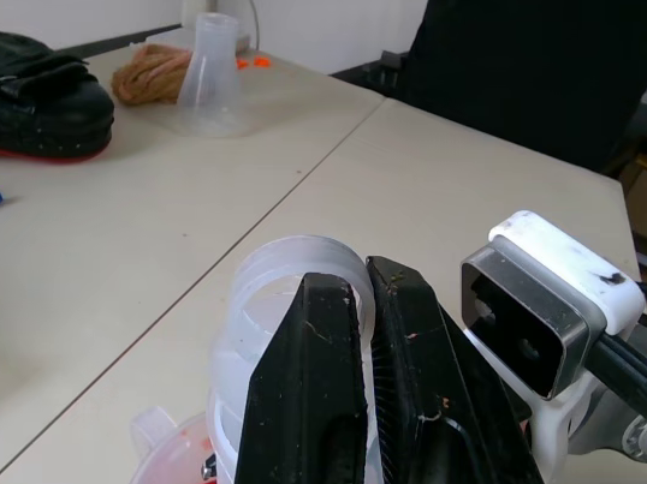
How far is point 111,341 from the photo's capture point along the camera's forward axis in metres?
0.317

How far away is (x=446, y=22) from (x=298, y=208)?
0.492 meters

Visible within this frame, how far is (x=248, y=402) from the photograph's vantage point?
0.065 meters

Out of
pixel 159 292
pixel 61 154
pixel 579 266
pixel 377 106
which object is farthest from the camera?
pixel 377 106

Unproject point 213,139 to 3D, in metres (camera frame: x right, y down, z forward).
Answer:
(-0.130, -0.121, 0.554)

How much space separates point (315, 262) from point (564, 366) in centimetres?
8.4

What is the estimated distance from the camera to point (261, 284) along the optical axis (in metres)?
0.106

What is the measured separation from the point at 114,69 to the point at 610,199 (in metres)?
0.738

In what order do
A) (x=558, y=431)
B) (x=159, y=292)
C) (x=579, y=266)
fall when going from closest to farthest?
(x=579, y=266), (x=558, y=431), (x=159, y=292)

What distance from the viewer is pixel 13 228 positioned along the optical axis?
1.221ft

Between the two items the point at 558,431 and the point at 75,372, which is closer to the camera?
the point at 558,431

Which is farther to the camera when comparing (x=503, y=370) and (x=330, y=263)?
(x=503, y=370)

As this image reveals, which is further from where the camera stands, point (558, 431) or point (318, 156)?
point (318, 156)

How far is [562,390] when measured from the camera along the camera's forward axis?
145 mm

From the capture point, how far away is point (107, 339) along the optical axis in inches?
12.49

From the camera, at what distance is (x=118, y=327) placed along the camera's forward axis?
0.327 m

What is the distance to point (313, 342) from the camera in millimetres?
69

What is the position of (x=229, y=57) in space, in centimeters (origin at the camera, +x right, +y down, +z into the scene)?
(-10.8, -21.1, 53.2)

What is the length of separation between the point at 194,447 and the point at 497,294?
13.0 cm

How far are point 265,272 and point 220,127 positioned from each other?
0.487m

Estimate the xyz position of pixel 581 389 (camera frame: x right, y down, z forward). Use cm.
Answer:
(8.8, 5.1, 16.3)

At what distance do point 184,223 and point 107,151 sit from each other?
139 mm

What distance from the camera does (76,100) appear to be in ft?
1.472
